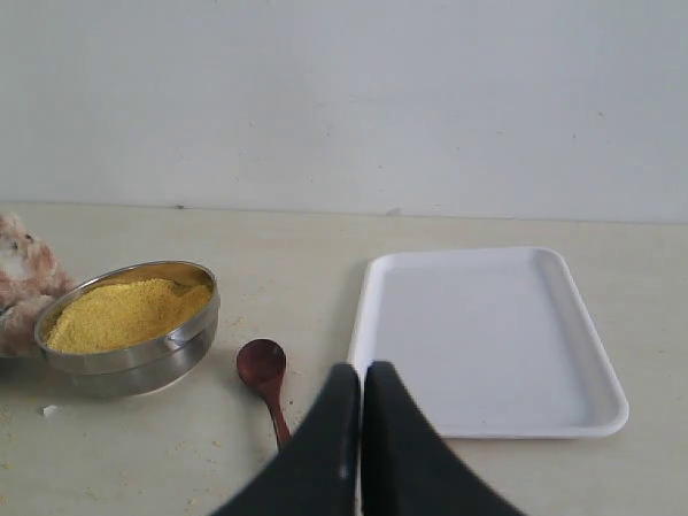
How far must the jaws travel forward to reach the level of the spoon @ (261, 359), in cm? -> roughly 30.4 centimetres
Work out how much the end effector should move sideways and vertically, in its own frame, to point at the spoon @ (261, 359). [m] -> left by 0.081 metres; down by 0.173 metres
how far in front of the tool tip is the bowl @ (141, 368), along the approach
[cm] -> roughly 26.2 centimetres
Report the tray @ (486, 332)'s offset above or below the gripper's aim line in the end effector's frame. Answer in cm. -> down by 16.2 centimetres
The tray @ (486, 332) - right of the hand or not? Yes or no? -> yes
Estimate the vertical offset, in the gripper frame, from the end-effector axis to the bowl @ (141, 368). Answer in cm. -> down by 15.4 centimetres
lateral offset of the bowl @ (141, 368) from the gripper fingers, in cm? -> left by 16.0 centimetres
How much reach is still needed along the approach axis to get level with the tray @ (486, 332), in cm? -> roughly 32.6 centimetres
